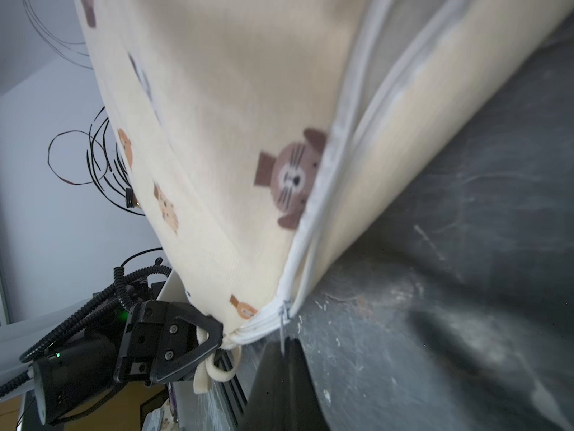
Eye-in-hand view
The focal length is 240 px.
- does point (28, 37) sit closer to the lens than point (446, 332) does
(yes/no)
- No
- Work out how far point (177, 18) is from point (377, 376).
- Approx. 14.7 centimeters
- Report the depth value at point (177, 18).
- Approx. 6.5 centimeters
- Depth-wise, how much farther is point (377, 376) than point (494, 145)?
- Approx. 4.0 centimeters
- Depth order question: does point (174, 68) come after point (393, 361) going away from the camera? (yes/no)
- No
